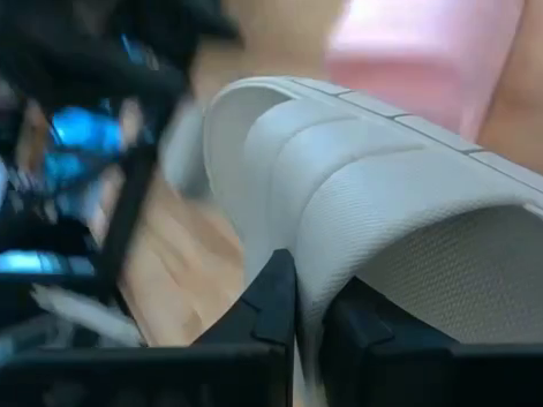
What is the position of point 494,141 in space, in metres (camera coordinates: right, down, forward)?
(0.128, -0.036, 0.213)

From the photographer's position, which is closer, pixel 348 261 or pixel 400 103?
pixel 348 261

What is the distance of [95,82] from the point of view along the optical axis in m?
0.178

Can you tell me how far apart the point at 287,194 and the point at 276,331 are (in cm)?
5.5

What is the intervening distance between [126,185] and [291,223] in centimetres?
49.3

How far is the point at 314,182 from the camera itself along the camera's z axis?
0.101 m

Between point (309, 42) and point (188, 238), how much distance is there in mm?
246

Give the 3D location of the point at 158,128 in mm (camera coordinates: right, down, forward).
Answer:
(-157, -104, 524)

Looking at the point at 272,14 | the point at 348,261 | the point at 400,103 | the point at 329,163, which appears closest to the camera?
the point at 348,261

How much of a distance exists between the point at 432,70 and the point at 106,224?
20.25 inches

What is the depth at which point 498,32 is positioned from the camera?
0.695 ft

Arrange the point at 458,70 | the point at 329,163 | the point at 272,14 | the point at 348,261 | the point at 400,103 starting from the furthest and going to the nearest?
the point at 272,14
the point at 400,103
the point at 458,70
the point at 329,163
the point at 348,261

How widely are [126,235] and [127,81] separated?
1.389ft

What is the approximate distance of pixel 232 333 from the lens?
61 millimetres

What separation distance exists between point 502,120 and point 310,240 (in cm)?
18.0

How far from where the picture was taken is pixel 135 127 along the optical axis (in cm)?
54.3

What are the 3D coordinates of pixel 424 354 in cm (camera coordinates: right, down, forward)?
(1.8, 1.8, 4.4)

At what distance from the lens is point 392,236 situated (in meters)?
0.077

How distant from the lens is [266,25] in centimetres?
39.1

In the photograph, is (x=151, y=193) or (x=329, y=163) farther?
(x=151, y=193)

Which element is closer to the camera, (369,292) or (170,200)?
(369,292)

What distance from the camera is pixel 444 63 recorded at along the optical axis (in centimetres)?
19.3

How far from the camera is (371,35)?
210mm
